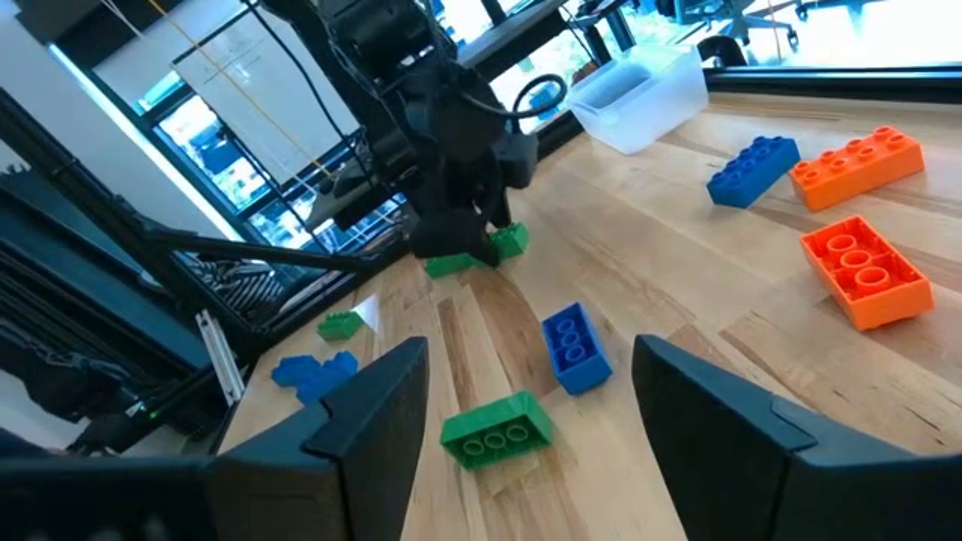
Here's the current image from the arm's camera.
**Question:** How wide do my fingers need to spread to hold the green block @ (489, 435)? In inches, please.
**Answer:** 1.5 inches.

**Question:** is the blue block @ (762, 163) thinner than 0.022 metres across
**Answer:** No.

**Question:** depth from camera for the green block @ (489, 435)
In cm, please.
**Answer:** 30.1 centimetres.

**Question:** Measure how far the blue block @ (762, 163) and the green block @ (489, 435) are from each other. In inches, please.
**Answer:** 11.4 inches.

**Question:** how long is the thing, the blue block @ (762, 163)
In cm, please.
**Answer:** 7.2 centimetres.

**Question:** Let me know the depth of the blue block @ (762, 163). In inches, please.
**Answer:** 14.7 inches.

